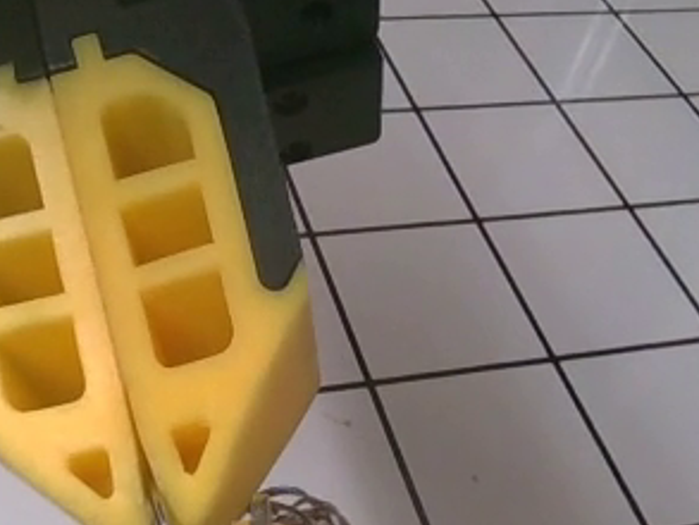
Prompt: Camera distance of the surface at <638, 459>?
a. 0.458 m
b. 0.306 m
Response: a

Prompt: which is nearer, the surface at <511, 230> or the surface at <547, 414>
a. the surface at <547, 414>
b. the surface at <511, 230>
Response: a

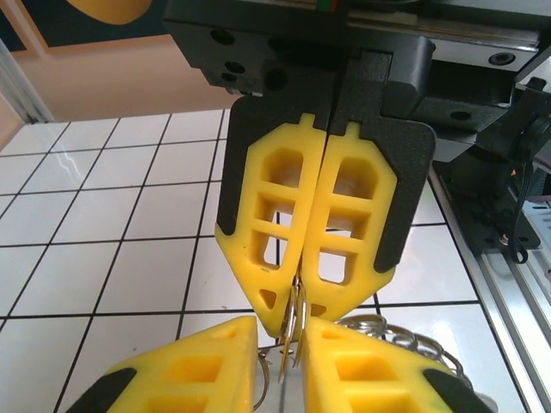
Prompt: Camera distance of the surface at <465, 195>?
a. 2.086 m
b. 0.410 m
c. 1.213 m
d. 0.705 m
Response: b

Prompt: which is nearer, the surface at <108, 317> or the surface at <514, 51>
a. the surface at <108, 317>
b. the surface at <514, 51>
Response: b

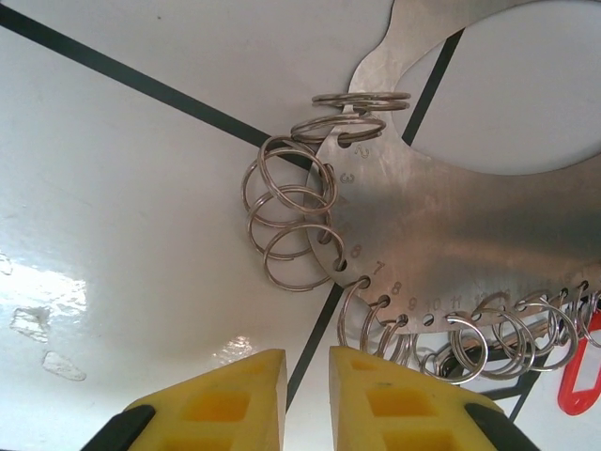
Prompt: Camera distance of the surface at <265, 323>?
a. 0.107 m
b. 0.068 m
c. 0.043 m
Response: a

Prompt: which is nearer, the surface at <313, 36> or the surface at <532, 425>
a. the surface at <313, 36>
b. the surface at <532, 425>
Response: a

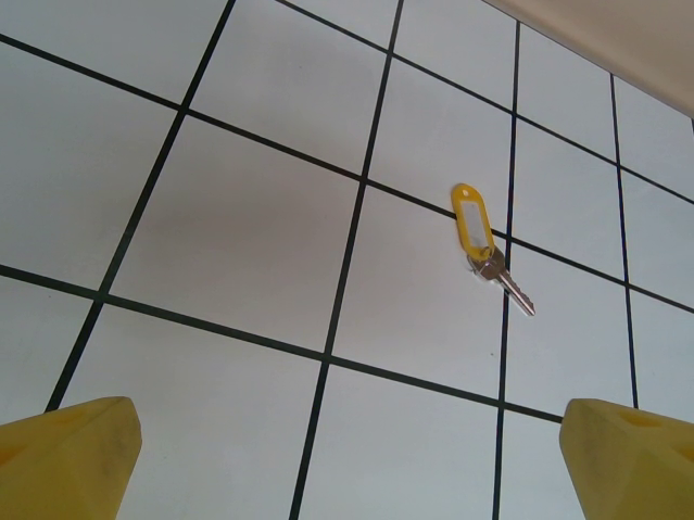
Prompt: Camera distance of the surface at <643, 64>?
a. 0.402 m
b. 0.287 m
Response: a

Prompt: which is nearer, the surface at <385, 387> or the surface at <671, 346>
a. the surface at <671, 346>
b. the surface at <385, 387>
Response: b

